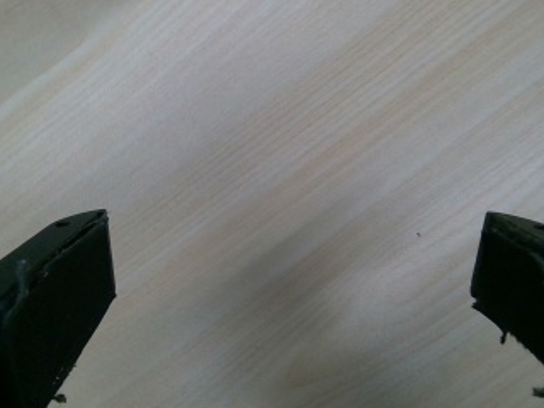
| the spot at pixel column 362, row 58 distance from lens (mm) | 149 |
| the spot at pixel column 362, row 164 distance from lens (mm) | 148 |
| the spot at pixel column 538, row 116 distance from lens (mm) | 149 |
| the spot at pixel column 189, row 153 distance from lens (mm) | 147 |
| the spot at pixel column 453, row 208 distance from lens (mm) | 148 |
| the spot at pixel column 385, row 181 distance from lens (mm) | 148 |
